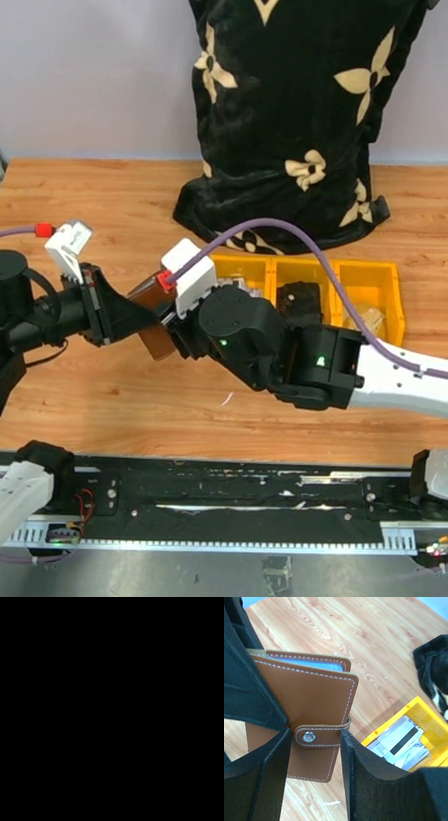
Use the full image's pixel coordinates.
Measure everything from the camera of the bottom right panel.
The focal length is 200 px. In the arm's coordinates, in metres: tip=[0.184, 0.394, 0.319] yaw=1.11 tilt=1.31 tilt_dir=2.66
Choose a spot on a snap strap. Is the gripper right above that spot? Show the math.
Snap strap: at (321, 736)
Where the gripper would land: (315, 734)
Offset right in the picture: about 0.004 m
Offset up in the picture: about -0.002 m
Picture right, in the arm's axes = (cos(yaw), sin(yaw)) = (cos(1.11), sin(1.11)) = (0.445, 0.896)
Picture up, in the arm's axes = (-sin(yaw), cos(yaw)) = (-0.896, 0.445)
Move = offset right * picture right + offset up * picture up = 0.004 * (0.445, 0.896) + (-0.002) * (-0.896, 0.445) = (0.004, 0.003) m
Target = tip + move = (0.184, 0.394) + (0.004, 0.003) = (0.188, 0.397) m
Length of the move = sqrt(0.004^2 + 0.003^2) = 0.005 m
Lined up (within 0.02 m)? 0.005 < 0.02, so yes
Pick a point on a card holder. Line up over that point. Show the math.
Card holder: at (314, 700)
Where the gripper would land: (315, 734)
Offset right in the picture: about -0.001 m
Offset up in the picture: about 0.016 m
Picture right, in the arm's axes = (cos(yaw), sin(yaw)) = (cos(1.11), sin(1.11)) = (0.445, 0.896)
Picture up, in the arm's axes = (-sin(yaw), cos(yaw)) = (-0.896, 0.445)
Move = offset right * picture right + offset up * picture up = -0.001 * (0.445, 0.896) + 0.016 * (-0.896, 0.445) = (-0.015, 0.006) m
Target = tip + move = (0.184, 0.394) + (-0.015, 0.006) = (0.169, 0.400) m
Length of the move = sqrt((-0.015)^2 + 0.006^2) = 0.016 m
Lined up before the move (within 0.02 m)? 0.016 < 0.02, so yes
